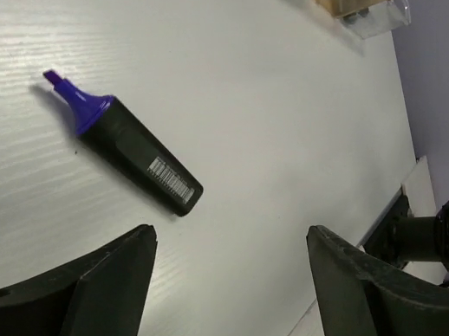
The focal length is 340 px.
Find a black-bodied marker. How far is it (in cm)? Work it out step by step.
Location: (107, 128)
Opposite edges: (50, 70), (190, 210)
Apparent span = sqrt((190 - 50)^2 + (210 - 70)^2) = 198 px
Actual span ≈ 9.8 cm
Depth = focal length * actual span / apparent span = 340 * 9.8 / 198 = 16.8 cm
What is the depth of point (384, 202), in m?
0.495
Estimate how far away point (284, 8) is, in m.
0.322
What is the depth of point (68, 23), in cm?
16.1
